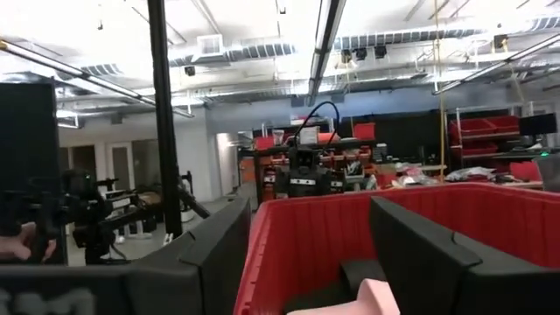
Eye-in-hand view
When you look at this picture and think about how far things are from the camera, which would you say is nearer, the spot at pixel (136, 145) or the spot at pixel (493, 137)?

The spot at pixel (493, 137) is in front.

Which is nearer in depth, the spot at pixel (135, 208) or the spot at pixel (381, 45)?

It's the spot at pixel (135, 208).

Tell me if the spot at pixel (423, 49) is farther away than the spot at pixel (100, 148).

No.

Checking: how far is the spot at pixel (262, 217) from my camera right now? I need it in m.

That's 0.43 m.

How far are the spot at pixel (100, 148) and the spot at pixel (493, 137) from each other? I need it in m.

6.74 m or so.

